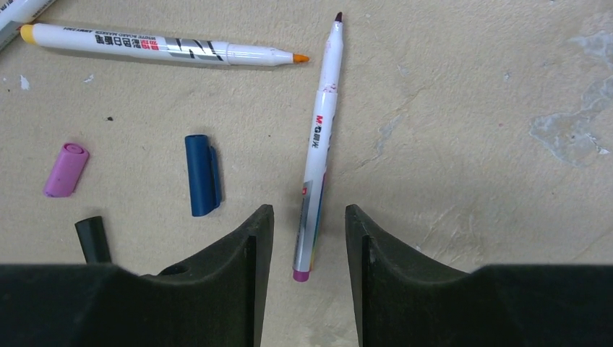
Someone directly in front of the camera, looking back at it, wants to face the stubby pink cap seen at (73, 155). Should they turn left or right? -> Right.
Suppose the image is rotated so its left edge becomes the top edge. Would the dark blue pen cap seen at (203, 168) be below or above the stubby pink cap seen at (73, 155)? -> Below.
